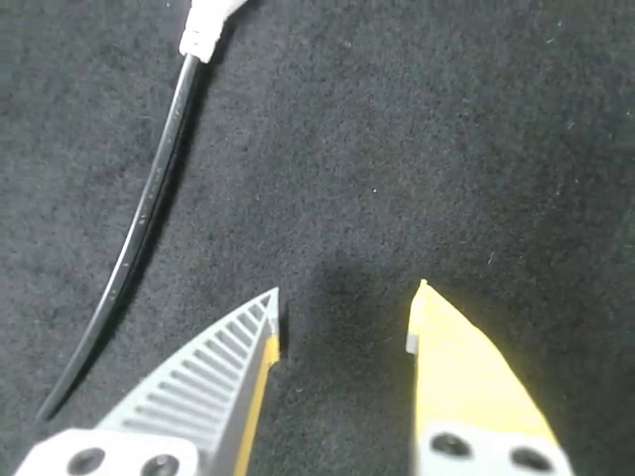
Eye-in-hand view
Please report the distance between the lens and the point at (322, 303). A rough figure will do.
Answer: Approx. 15 centimetres.
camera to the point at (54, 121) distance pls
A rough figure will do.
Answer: Approx. 15 centimetres.
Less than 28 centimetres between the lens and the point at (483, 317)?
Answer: Yes.
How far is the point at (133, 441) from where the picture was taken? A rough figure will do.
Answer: Approx. 7 centimetres.
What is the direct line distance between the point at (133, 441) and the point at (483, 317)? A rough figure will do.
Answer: Approx. 12 centimetres.
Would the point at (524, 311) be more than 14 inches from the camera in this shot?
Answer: No.
